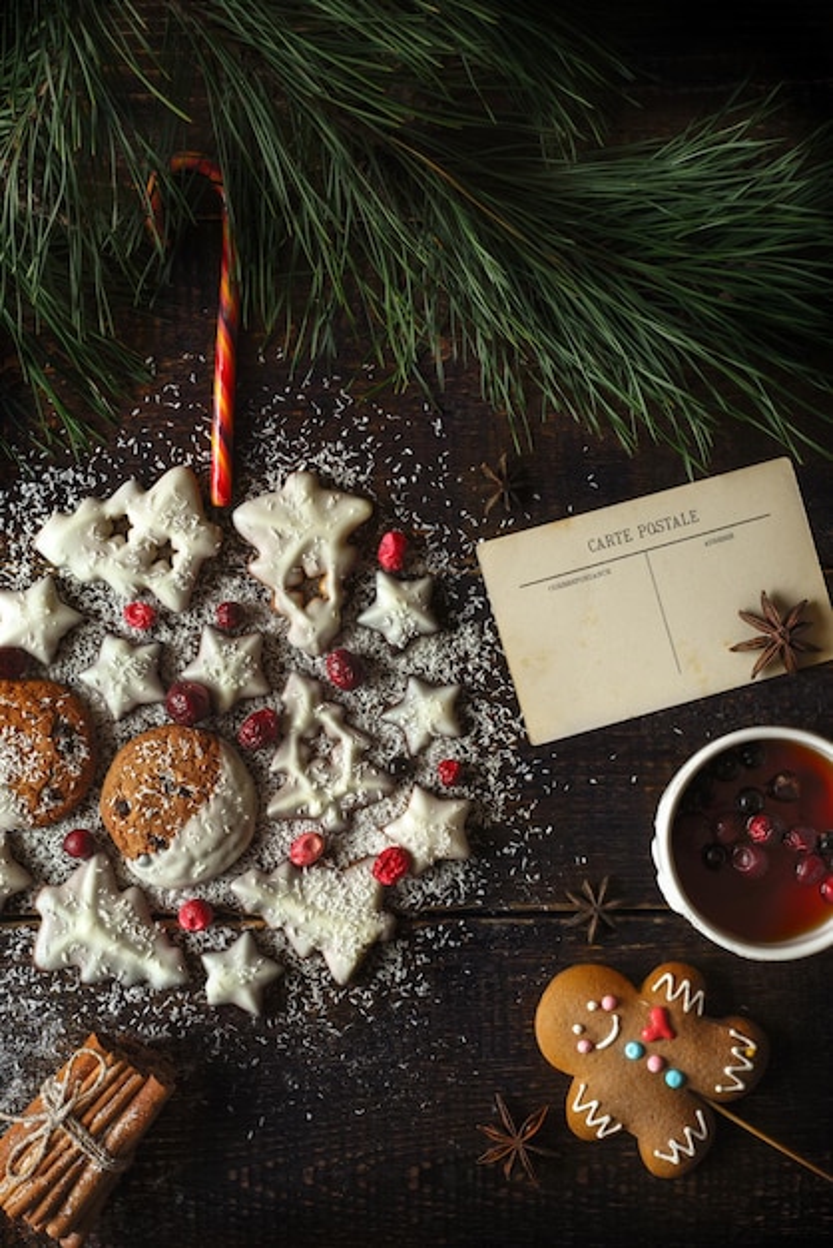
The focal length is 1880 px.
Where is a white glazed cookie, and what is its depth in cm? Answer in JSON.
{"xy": [303, 553], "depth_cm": 78.6}
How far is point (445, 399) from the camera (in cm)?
79.8
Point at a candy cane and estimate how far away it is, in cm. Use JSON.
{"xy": [224, 323], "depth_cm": 77.7}
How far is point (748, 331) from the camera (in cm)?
75.5
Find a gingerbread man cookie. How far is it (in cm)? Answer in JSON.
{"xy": [646, 1059], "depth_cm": 78.5}
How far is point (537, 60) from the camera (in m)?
0.703
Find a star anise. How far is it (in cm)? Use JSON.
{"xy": [776, 636], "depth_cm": 78.8}
